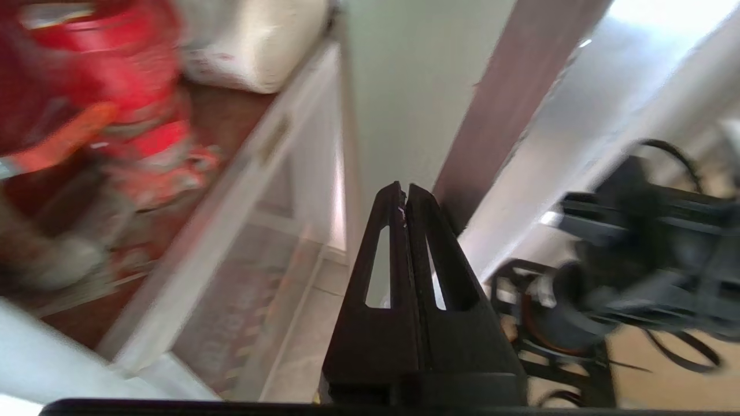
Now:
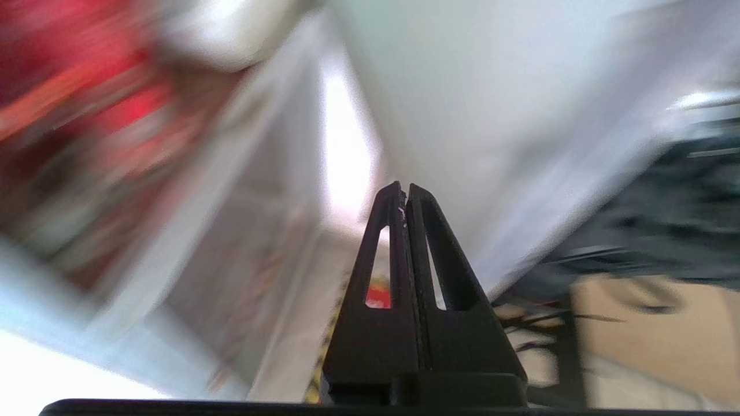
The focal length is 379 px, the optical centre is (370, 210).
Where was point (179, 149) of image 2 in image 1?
[204, 176]
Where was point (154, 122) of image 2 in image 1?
[183, 148]
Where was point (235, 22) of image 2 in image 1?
[266, 48]
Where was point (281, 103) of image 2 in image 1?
[303, 127]
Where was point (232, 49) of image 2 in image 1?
[261, 74]
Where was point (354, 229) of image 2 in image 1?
hidden
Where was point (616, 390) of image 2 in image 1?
out of view
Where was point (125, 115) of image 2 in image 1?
[155, 141]
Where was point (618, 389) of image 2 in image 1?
out of view
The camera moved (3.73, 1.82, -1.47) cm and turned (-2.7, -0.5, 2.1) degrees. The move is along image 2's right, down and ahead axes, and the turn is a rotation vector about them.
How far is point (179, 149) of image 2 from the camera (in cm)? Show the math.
Same point in image 1: (204, 176)
Lens distortion: small
Corrected for the turn = (204, 176) rotated by (2.7, 0.5, -2.1) degrees = (206, 164)
Shift in x = 206 − 179 = 27 px
Pixels from centre = 206 − 370 = -164 px
Depth = (focal length × move right − pixels from centre × move ahead) ÷ shift = (379 × 3.73 − (-164) × (-1.47)) ÷ 27 = (1413.67 − 241.08) ÷ 27 = 1172.59 ÷ 27 = 43.4 cm
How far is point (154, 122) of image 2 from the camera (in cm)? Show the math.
Same point in image 1: (183, 148)
Lens distortion: small
Corrected for the turn = (183, 148) rotated by (2.7, 0.5, -2.1) degrees = (183, 137)
Shift in x = 183 − 154 = 29 px
Pixels from centre = 183 − 370 = -187 px
Depth = (focal length × move right − pixels from centre × move ahead) ÷ shift = (379 × 3.73 − (-187) × (-1.47)) ÷ 29 = (1413.67 − 274.89) ÷ 29 = 1138.78 ÷ 29 = 39.3 cm
